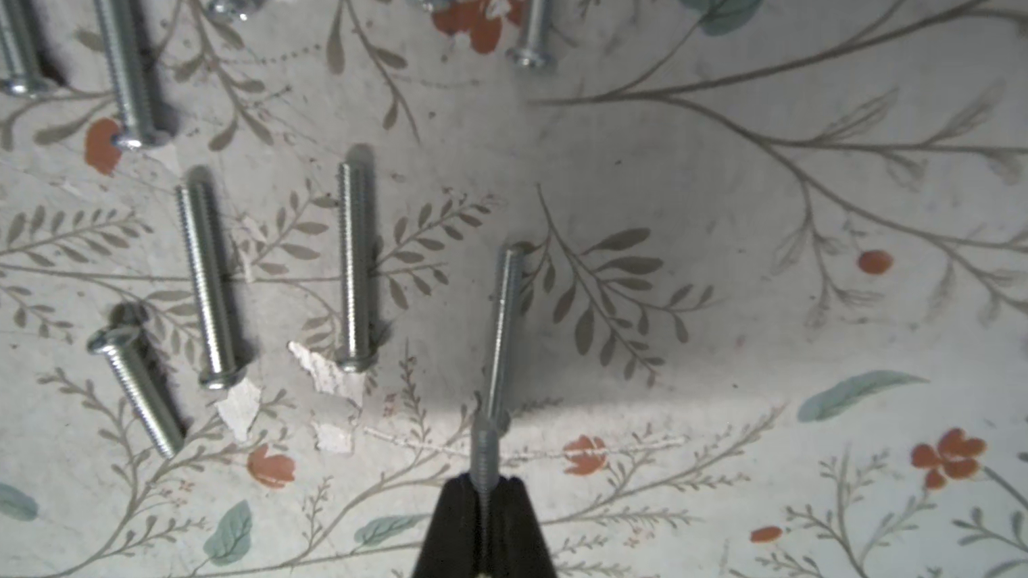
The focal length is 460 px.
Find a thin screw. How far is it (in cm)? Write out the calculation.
Location: (114, 342)
Edges: (105, 328), (183, 439)
Apparent size = sqrt((183 - 105)^2 + (439 - 328)^2) = 136 px
Actual size ≈ 3.2 cm
Distance = focal length * actual size / apparent size = 460 * 3.2 / 136 = 10.8 cm
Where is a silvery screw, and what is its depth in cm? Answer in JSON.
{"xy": [232, 7], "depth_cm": 8.2}
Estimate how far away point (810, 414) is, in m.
0.12
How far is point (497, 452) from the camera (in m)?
0.12
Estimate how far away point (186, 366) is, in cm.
10.9
